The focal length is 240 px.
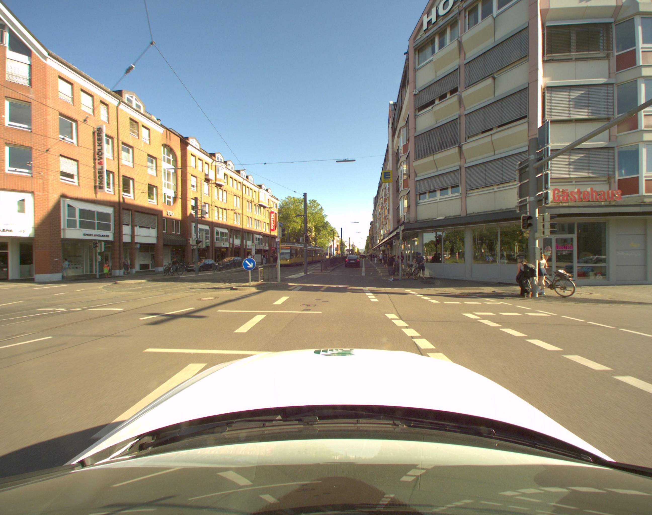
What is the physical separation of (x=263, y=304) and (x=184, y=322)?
243 centimetres

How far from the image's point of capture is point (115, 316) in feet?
20.9

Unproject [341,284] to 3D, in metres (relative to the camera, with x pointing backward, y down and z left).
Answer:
(-13.38, 1.51, -0.59)

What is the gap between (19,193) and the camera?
17.8 metres

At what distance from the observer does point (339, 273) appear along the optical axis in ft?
67.1

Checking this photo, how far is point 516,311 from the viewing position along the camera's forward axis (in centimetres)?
675

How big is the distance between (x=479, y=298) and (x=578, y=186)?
348 inches

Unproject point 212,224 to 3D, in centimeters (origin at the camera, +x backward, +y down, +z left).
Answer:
(-3857, -485, 1867)

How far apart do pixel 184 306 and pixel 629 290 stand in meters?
17.4

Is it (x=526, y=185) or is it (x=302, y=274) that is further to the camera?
(x=302, y=274)

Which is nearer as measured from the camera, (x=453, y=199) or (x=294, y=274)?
(x=453, y=199)

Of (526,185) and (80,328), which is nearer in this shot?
(80,328)

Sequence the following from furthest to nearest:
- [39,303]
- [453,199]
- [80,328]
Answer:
[453,199] > [39,303] > [80,328]

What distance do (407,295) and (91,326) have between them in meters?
9.38

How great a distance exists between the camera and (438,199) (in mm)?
15728

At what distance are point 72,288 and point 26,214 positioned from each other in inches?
427

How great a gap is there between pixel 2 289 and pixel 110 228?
9.98 m

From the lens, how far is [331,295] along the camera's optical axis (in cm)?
952

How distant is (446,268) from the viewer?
15913 mm

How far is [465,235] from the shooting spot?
1489 centimetres

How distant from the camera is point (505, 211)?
12.3 meters

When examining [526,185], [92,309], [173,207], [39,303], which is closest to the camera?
[92,309]

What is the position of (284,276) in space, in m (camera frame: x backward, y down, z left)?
(-17.12, 1.44, 3.21)
